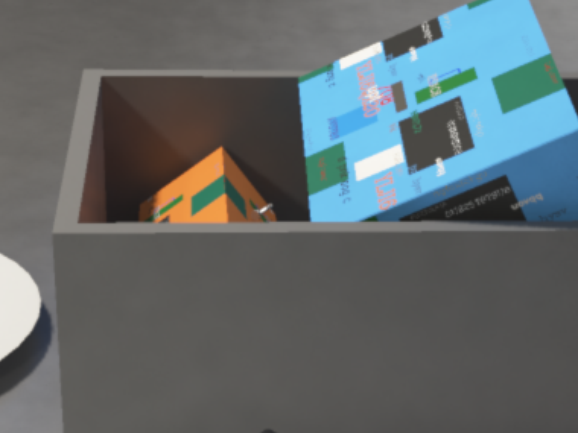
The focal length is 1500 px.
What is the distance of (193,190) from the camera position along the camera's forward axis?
3.337ft

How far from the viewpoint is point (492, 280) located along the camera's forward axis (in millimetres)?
844

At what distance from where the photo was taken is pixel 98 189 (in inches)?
39.36

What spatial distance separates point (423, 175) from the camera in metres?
0.851

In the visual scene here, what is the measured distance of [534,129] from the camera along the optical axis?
0.837 meters

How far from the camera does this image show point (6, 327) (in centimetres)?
103.5

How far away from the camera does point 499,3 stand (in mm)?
979
